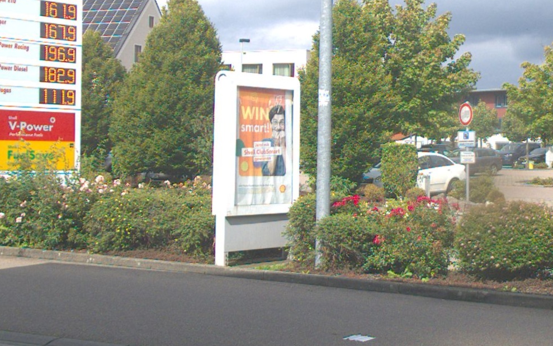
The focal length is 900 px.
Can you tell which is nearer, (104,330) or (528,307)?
(104,330)

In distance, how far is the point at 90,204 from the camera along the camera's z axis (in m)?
14.9

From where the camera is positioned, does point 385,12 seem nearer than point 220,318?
No

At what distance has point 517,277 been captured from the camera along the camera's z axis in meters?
10.3

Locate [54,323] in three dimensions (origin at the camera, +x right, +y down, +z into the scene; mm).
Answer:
(-2047, 1327, 8758)

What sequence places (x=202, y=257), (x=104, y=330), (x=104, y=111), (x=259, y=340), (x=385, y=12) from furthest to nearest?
(x=104, y=111) > (x=385, y=12) > (x=202, y=257) > (x=104, y=330) > (x=259, y=340)

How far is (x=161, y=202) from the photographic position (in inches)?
564

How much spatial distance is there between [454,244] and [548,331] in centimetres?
321

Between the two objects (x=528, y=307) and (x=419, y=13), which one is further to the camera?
(x=419, y=13)

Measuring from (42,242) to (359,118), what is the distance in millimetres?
13220

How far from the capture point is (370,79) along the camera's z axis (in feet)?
86.3

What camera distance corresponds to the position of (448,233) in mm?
10763

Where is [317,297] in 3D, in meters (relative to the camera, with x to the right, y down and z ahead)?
(0.46, 1.31, 10.09)

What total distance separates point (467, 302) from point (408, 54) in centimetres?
2132

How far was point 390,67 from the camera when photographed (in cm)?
2921

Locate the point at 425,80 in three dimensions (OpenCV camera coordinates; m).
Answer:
(5.03, -2.96, 30.18)

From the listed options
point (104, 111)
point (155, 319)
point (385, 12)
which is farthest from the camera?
point (104, 111)

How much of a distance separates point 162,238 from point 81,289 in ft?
10.2

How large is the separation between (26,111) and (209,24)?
1701 cm

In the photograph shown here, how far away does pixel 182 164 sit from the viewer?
33.0 meters

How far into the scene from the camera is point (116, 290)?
10.8 meters

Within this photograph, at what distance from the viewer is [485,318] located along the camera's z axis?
8635 millimetres

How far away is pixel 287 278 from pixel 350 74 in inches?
611
